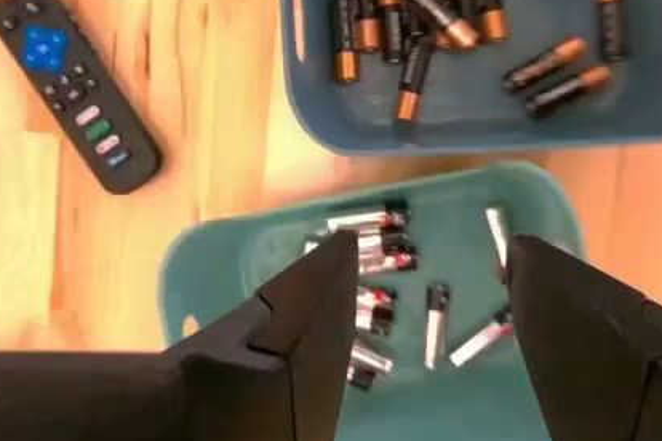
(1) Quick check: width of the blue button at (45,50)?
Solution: About 2.3 centimetres
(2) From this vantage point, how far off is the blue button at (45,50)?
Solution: About 30.0 centimetres
